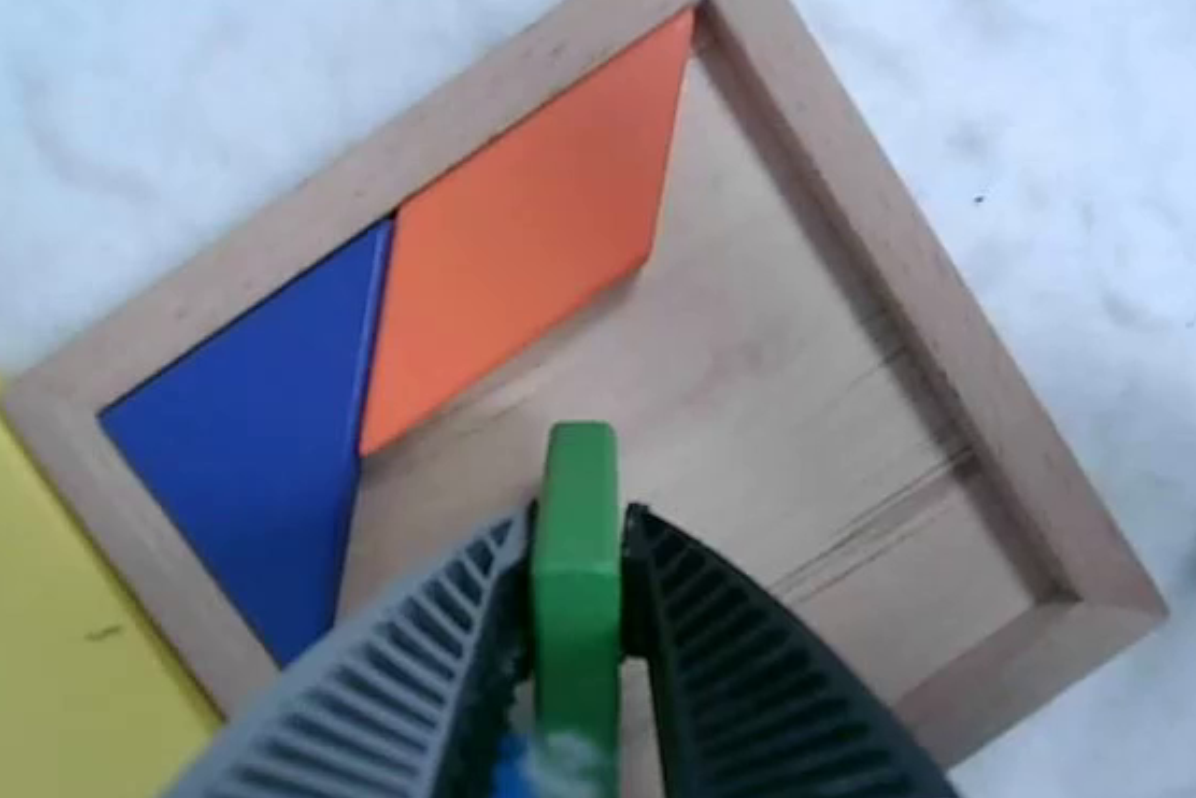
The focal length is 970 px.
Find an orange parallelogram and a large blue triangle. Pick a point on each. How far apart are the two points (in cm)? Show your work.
Orange parallelogram: at (534, 231), depth ≈ 13.7 cm
Large blue triangle: at (254, 433), depth ≈ 13.6 cm
Gap in the image plane ≈ 4.8 cm
Depth gap = 13.7 - 13.6 = 0.1 cm
Straight-line distance = sqrt(gap in the image plane^2 + depth gap^2) = sqrt(4.8^2 + 0.1^2) = 4.8 cm
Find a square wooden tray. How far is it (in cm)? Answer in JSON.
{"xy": [932, 345], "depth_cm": 14.2}
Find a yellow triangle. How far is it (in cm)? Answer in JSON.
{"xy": [7, 646], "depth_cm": 13.2}
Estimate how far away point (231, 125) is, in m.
0.142
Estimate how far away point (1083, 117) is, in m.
0.149
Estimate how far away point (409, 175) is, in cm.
13.6
